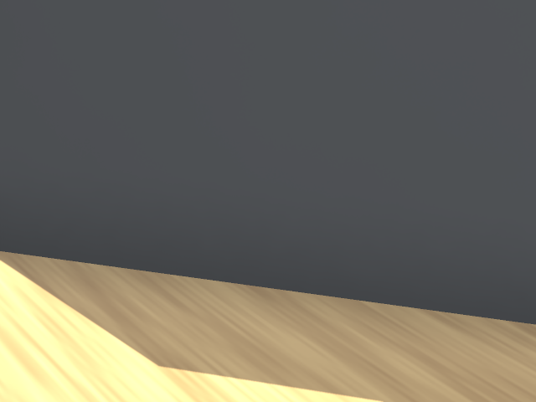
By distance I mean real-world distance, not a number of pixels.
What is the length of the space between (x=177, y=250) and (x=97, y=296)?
37mm

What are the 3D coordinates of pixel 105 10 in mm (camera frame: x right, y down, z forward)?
(-58, -68, 456)

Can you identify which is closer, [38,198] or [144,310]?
[144,310]

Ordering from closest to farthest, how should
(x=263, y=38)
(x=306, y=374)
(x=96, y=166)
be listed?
(x=306, y=374) < (x=263, y=38) < (x=96, y=166)

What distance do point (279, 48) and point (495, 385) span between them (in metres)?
0.136

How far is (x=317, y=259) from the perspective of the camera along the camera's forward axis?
18.11 inches

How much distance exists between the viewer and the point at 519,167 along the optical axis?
429 mm

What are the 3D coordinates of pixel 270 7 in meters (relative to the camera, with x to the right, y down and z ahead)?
(0.001, -0.067, 0.438)

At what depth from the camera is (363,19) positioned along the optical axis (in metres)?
0.430

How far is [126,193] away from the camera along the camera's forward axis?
475 mm

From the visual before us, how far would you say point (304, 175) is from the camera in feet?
1.484

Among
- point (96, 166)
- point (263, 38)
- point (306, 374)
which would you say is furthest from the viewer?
point (96, 166)

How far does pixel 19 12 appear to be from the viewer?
0.466 metres

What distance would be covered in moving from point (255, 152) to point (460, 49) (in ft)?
0.269

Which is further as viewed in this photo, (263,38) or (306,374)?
(263,38)

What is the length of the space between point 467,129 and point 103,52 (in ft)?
0.439

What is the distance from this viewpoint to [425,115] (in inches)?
17.06

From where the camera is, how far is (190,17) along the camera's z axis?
0.448m

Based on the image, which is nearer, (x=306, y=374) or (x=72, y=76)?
(x=306, y=374)

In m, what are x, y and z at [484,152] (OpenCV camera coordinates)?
(0.073, -0.017, 0.431)

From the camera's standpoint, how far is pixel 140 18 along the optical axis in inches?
17.85

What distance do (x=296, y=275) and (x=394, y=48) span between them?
0.092m

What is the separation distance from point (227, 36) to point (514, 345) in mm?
145
